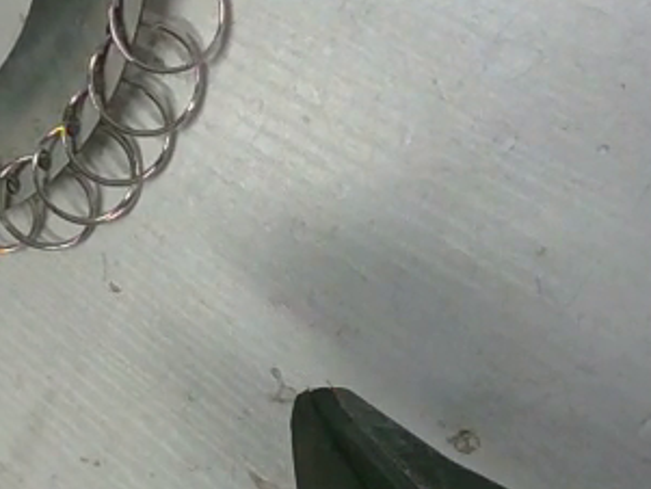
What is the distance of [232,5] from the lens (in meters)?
0.182

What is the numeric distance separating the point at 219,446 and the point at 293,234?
0.171 feet

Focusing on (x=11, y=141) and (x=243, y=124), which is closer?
(x=243, y=124)

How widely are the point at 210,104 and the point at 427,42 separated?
4.4cm

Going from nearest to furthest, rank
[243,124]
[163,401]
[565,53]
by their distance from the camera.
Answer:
[565,53], [243,124], [163,401]

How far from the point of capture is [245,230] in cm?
19.1

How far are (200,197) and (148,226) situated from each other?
0.049ft

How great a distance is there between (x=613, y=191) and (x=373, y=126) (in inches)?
1.64

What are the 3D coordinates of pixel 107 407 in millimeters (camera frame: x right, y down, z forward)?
(-51, 38, 215)

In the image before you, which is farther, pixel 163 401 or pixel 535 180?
pixel 163 401

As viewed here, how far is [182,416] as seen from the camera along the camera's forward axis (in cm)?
20.7

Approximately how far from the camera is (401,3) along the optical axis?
0.170 m

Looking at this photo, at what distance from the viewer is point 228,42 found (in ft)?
0.603

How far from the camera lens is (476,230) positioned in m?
0.174

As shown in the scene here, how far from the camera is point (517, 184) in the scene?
16.9cm

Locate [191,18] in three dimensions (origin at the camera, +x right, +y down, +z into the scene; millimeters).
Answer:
(-27, -44, 185)

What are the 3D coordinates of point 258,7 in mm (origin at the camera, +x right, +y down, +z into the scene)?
(-13, -45, 180)

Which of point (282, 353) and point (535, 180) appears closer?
point (535, 180)

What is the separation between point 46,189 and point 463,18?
9.9cm

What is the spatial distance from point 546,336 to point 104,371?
0.098m

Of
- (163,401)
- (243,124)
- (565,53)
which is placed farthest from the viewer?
(163,401)

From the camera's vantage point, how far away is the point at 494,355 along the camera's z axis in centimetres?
17.7

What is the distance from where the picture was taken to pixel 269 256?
190 millimetres
